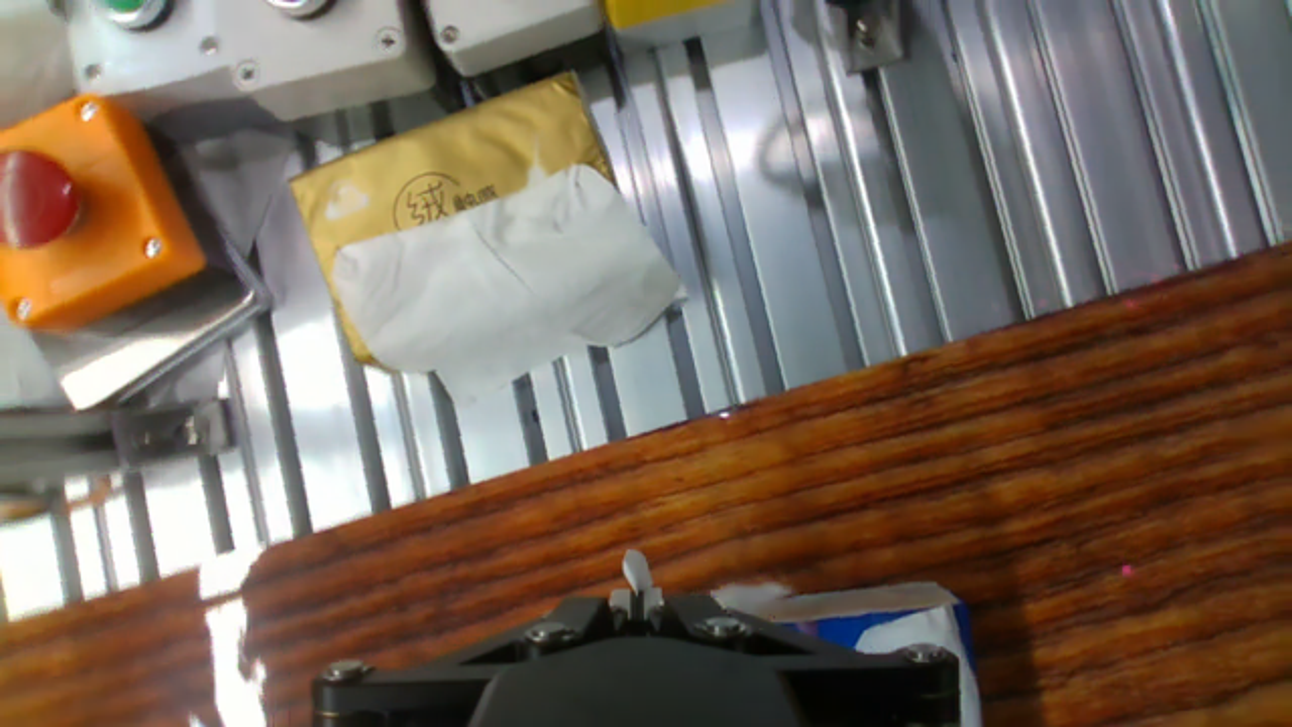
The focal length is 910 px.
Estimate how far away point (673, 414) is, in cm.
43.8
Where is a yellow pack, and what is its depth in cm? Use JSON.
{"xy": [437, 172], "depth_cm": 39.0}
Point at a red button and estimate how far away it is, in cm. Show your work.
Pixel: (35, 200)
Opposite edges: (40, 154), (40, 245)
Apparent size = 245 - 154 = 91 px
Physical size ≈ 3.5 cm
Distance = focal length × physical size / apparent size = 910 × 3.5 / 91 = 35.0 cm
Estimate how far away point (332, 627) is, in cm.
43.9
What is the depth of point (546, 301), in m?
0.392
